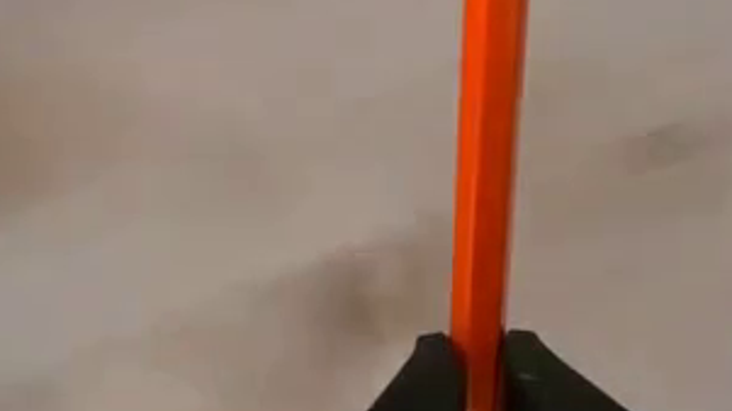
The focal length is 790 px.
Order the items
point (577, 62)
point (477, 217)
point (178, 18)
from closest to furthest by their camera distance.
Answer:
1. point (477, 217)
2. point (577, 62)
3. point (178, 18)

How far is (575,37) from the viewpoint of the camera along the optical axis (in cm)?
18.8

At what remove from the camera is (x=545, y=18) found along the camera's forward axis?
0.19 meters

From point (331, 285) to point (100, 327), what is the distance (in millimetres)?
75

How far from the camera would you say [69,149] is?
0.746ft

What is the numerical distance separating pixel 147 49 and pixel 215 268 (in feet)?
0.21

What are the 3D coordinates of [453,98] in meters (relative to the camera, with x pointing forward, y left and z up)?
(0.198, -0.022, 0.027)

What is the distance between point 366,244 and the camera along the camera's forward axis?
21.0cm

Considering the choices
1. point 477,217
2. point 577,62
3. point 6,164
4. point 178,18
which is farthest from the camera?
point 6,164

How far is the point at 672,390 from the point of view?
19.7 cm

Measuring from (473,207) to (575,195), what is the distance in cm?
10.9

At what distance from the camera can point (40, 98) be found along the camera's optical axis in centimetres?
22.7

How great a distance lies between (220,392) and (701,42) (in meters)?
0.16

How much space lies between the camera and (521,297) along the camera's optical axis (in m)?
0.20

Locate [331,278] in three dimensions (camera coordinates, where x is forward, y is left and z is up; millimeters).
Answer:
(214, 9, -20)

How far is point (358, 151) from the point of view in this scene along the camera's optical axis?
20.6 cm

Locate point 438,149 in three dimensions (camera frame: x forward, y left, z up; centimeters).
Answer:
(20.1, -1.9, 1.4)

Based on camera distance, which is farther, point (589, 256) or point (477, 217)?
point (589, 256)

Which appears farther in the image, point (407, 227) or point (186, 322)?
point (186, 322)

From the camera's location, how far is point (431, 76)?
0.20 m

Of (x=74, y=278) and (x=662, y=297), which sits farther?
(x=74, y=278)

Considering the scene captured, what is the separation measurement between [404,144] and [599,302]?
64 mm

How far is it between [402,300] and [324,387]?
35 mm
